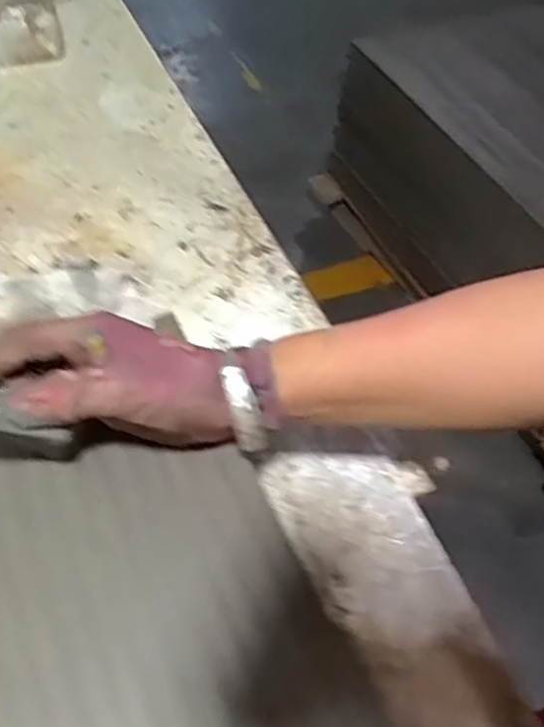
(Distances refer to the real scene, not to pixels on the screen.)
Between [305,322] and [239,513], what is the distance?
0.225 m

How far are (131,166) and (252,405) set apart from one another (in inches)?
16.35

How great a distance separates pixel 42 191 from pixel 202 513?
16.57 inches

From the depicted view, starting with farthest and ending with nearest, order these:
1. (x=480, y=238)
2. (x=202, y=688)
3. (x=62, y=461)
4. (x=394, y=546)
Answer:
(x=480, y=238)
(x=394, y=546)
(x=62, y=461)
(x=202, y=688)

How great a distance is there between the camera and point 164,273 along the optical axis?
588 millimetres

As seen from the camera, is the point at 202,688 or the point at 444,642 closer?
the point at 202,688

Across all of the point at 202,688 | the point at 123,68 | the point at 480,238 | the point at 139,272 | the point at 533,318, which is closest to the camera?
the point at 202,688

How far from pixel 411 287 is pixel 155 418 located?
161.4 cm

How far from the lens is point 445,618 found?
0.395 meters

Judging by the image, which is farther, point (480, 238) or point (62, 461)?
point (480, 238)

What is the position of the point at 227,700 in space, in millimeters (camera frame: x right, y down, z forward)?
(-21, 155, 305)

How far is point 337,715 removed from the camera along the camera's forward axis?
312 millimetres

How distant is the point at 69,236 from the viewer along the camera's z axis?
0.608m

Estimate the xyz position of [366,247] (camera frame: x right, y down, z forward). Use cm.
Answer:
(25.9, -32.1, 190.8)

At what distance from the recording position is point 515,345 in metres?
0.346

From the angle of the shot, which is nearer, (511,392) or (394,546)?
(511,392)

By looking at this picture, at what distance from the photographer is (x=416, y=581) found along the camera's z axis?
0.409 meters

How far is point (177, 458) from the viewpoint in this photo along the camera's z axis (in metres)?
0.381

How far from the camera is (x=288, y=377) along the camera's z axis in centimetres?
35.4

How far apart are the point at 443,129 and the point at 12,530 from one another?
59.25 inches

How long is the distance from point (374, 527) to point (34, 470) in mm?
211

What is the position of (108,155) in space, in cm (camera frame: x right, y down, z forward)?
(-16.7, -21.2, 69.4)

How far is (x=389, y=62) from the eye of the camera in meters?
1.760
